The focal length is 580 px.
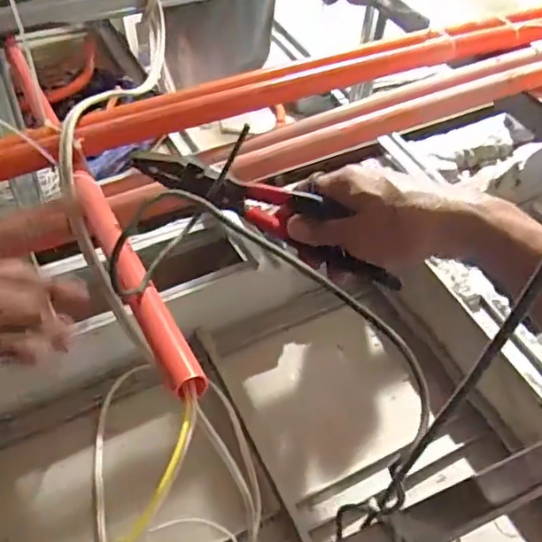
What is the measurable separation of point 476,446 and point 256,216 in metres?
0.846

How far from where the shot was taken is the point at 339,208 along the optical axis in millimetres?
403

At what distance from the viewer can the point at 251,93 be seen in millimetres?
610

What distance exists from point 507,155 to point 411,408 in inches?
28.20

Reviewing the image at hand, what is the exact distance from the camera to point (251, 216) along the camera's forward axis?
1.467 feet

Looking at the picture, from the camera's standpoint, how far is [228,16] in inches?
57.97

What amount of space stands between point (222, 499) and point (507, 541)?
0.499 m

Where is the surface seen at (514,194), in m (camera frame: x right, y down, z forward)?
(0.605, -0.191, 1.438)

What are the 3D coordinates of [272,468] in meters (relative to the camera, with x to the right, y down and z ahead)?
(0.002, 0.361, 1.059)

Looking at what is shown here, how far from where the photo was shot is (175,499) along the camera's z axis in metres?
1.000

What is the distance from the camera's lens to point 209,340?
1.183m

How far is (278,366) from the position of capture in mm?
1192

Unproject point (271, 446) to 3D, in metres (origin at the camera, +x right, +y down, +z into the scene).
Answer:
(0.001, 0.334, 1.098)

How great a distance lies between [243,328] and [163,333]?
0.872 metres

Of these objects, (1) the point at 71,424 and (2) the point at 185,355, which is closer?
(2) the point at 185,355

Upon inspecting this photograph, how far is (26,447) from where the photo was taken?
108.1 centimetres

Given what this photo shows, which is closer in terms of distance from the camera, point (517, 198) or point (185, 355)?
point (185, 355)

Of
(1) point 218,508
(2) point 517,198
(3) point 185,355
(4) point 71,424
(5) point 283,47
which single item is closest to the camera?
(3) point 185,355

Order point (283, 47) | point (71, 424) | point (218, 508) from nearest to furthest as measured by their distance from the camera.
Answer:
point (218, 508) < point (71, 424) < point (283, 47)

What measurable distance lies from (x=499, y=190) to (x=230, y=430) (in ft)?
2.982

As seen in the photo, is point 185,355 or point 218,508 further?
point 218,508

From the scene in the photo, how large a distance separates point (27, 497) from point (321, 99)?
1098 millimetres

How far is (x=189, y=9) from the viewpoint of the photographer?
4.640 ft
